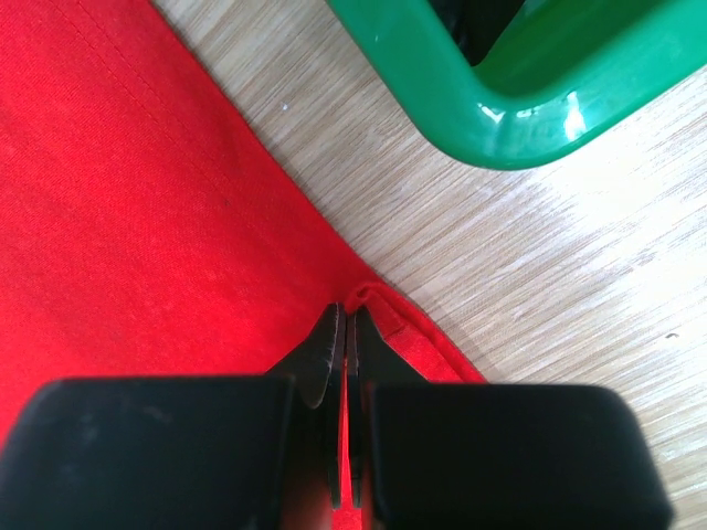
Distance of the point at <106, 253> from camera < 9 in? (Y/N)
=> Y
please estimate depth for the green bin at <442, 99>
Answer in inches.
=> 2.6 in
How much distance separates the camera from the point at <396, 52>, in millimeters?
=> 64 mm
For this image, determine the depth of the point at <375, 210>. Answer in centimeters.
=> 14.0 cm
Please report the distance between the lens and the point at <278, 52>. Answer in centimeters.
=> 12.3 cm
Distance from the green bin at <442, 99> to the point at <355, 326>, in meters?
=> 0.071 m
